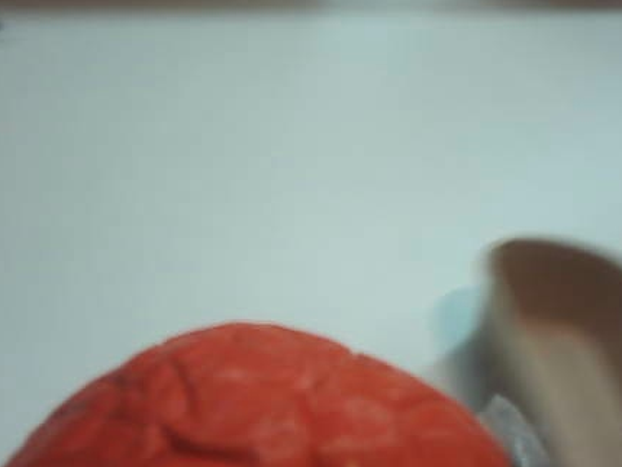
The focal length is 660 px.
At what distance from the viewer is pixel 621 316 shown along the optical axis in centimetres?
36.6

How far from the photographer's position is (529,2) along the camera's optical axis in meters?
0.950

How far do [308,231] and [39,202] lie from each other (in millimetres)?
151

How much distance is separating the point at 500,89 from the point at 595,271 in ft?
1.101

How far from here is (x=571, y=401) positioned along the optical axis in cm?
34.7

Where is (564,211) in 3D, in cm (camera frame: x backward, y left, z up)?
(-50.6, -19.7, 1.7)

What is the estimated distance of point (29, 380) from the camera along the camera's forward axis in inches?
10.98

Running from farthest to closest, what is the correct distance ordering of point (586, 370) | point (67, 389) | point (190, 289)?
point (586, 370), point (190, 289), point (67, 389)

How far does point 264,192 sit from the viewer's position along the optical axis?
420 mm

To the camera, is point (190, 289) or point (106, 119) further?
point (106, 119)

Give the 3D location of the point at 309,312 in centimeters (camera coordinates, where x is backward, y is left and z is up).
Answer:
(-35.0, 0.1, -4.2)

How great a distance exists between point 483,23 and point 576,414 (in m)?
0.595

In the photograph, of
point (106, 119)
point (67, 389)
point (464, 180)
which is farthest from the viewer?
point (464, 180)

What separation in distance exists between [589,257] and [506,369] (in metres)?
0.112

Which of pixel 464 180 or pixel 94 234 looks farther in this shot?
pixel 464 180

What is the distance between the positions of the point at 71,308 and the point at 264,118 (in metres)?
0.229

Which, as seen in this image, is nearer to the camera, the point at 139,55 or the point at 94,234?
the point at 94,234

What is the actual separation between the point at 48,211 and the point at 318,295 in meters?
0.151

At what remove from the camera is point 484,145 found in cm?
55.4

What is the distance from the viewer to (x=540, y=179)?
53.7 centimetres

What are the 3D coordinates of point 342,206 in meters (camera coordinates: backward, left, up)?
(-0.431, -0.021, 0.018)

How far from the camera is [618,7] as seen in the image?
1.067m

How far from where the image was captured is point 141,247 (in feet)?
1.159
